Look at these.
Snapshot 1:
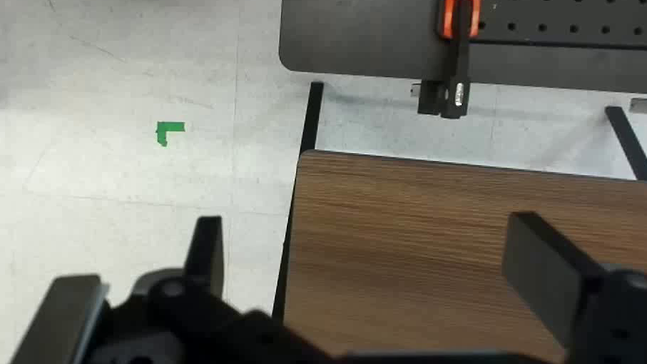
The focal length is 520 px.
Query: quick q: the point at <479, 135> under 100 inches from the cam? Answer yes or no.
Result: yes
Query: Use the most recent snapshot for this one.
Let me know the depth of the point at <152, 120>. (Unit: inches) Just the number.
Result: 52.9
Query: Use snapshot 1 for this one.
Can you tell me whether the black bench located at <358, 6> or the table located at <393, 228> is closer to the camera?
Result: black bench
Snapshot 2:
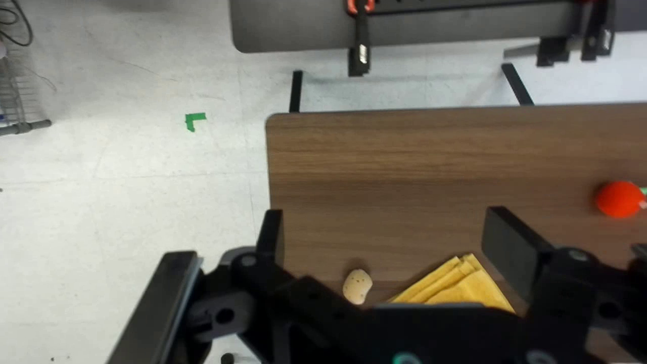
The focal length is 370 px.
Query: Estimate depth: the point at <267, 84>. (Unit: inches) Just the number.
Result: 49.6
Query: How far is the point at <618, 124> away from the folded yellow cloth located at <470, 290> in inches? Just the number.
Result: 12.7
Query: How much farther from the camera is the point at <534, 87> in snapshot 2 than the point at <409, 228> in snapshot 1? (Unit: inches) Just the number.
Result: 22.1
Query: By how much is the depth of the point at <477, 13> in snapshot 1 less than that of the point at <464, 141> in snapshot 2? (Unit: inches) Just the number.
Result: 3.4
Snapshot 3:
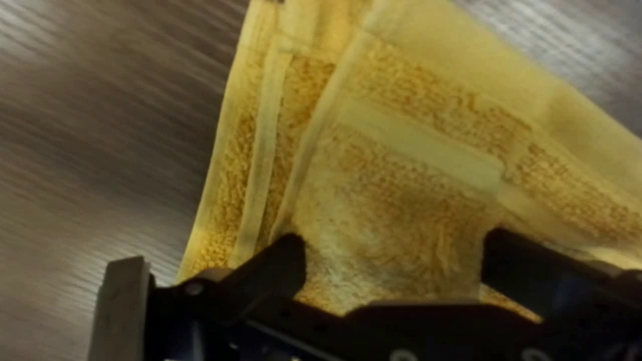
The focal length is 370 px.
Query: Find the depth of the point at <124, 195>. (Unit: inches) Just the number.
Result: 5.5
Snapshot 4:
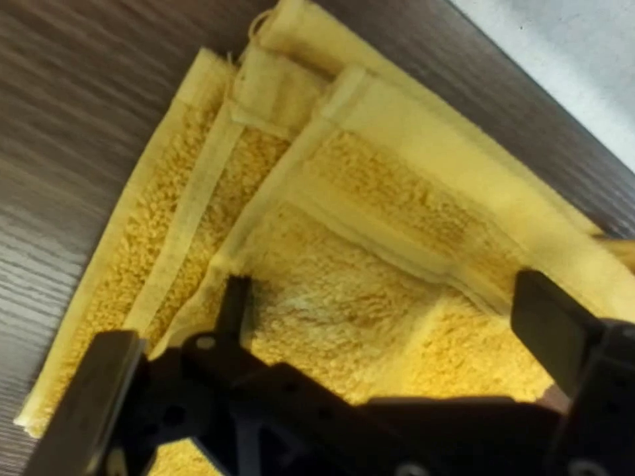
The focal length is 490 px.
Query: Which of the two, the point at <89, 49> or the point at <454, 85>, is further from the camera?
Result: point at <454, 85>
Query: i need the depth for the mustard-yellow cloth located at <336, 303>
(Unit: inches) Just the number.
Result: 6.1
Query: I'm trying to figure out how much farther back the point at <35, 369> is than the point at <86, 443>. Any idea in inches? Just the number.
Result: 3.6
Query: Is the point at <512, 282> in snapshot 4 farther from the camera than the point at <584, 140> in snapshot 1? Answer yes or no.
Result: no
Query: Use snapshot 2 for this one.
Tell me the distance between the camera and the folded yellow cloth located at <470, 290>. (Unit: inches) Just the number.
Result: 23.3
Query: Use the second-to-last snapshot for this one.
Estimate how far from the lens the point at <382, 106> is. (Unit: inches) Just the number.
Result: 4.9
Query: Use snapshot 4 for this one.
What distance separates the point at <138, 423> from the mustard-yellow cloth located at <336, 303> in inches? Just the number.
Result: 2.9
